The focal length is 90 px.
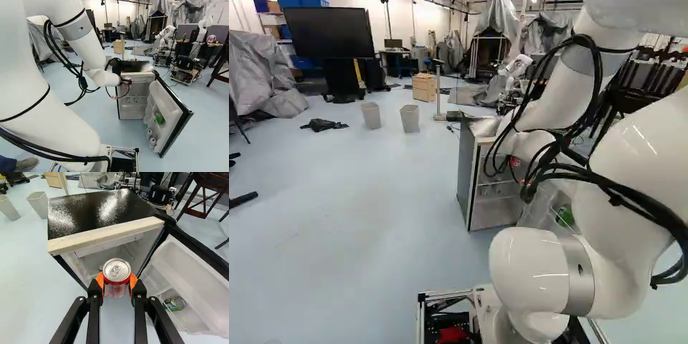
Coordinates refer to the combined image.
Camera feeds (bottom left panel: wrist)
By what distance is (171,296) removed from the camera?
18.83 inches

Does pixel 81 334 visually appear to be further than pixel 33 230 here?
No

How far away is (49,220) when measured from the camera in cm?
32.7

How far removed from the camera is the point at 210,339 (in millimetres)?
766

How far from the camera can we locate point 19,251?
1.21m

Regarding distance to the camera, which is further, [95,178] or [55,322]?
[95,178]

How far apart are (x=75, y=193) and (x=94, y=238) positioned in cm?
318.5

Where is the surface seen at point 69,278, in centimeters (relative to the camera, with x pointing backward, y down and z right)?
(-103.3, 19.8, -59.0)

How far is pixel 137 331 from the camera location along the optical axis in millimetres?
84

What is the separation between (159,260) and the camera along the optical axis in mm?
426

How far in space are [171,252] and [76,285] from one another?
0.99m

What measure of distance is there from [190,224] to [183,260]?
2.16 meters

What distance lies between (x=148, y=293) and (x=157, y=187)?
5.140ft

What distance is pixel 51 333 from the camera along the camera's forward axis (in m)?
0.73

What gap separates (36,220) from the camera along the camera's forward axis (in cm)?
166.1

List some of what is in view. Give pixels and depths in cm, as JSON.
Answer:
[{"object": "door", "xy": [200, 279], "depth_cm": 32.6}, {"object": "open fridge", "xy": [104, 209], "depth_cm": 38.7}, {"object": "green can", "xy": [175, 304], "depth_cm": 42.4}]

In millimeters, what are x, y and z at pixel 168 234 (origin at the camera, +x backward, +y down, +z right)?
(-369, -118, 218)

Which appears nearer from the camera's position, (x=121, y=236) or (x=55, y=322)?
(x=121, y=236)
